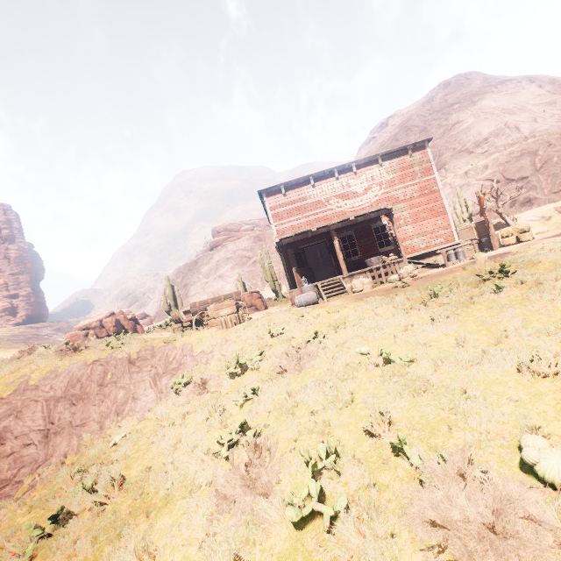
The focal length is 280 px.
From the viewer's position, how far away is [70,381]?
367 inches

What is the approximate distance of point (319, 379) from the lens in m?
6.62

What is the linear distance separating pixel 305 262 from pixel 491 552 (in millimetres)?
14465

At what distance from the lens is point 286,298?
25.6 meters

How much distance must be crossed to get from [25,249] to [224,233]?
1713 inches

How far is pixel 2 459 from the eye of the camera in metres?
7.21

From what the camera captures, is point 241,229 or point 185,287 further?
point 241,229

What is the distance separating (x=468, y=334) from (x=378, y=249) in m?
10.9

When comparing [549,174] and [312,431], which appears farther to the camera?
[549,174]

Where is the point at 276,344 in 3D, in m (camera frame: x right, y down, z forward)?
(-0.13, 2.11, 9.17)

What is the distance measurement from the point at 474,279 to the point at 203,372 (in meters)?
8.94

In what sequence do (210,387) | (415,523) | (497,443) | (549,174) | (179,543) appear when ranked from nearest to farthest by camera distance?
(415,523) → (497,443) → (179,543) → (210,387) → (549,174)

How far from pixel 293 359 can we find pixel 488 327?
4427mm

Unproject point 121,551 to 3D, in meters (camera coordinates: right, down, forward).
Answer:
(-2.41, 4.11, 4.25)

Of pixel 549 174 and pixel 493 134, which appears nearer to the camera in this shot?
pixel 549 174

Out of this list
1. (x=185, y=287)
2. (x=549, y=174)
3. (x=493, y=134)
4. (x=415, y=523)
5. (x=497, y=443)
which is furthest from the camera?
(x=185, y=287)

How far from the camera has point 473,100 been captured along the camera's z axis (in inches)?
1718

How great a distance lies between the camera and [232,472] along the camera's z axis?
4.59 m

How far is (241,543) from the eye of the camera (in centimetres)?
356

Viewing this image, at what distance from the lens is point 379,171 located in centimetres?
1648

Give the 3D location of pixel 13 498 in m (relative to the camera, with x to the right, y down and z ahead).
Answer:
(-6.16, 5.03, 6.48)

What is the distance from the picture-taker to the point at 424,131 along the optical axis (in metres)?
45.3

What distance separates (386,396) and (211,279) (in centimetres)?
4698
